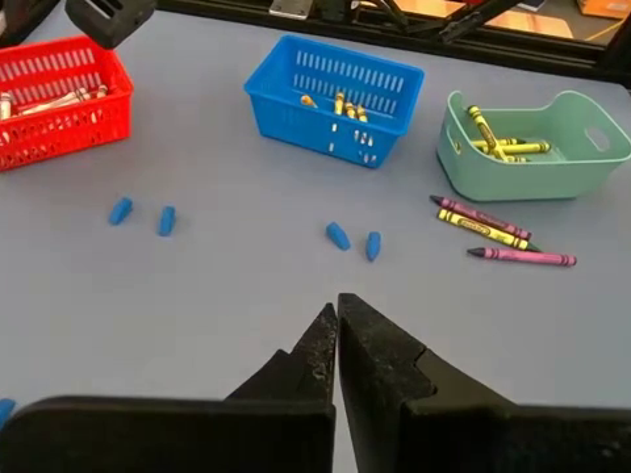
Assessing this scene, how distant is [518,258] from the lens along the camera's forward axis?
37.1 centimetres

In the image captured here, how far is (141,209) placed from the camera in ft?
1.172

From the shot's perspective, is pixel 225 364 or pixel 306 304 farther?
pixel 306 304

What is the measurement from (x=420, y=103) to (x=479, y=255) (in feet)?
0.699

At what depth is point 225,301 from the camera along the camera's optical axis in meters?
0.315

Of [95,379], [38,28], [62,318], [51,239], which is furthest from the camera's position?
[38,28]

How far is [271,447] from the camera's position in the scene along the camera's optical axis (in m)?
0.035

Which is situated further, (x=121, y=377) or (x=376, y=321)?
(x=121, y=377)

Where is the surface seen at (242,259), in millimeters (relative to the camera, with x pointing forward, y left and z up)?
(340, 59, -19)

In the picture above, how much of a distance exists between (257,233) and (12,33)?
1.316 ft

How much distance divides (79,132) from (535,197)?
16.77 inches

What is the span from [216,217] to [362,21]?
1.244 ft

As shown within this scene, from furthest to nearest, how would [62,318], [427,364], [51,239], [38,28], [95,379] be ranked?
[38,28]
[51,239]
[62,318]
[95,379]
[427,364]

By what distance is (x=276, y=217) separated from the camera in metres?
0.371

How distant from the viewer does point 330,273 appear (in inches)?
13.47

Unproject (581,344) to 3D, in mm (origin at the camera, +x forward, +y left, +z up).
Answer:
(333, -200, -82)

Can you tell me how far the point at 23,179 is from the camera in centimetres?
36.0

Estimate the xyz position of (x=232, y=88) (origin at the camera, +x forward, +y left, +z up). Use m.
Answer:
(0.474, 0.095, 0.166)

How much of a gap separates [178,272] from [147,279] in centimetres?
2.3

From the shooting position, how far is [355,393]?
3.24 inches

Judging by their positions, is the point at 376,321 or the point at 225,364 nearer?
the point at 376,321

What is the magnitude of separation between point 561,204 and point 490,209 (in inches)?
3.00

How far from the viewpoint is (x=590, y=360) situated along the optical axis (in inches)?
12.83
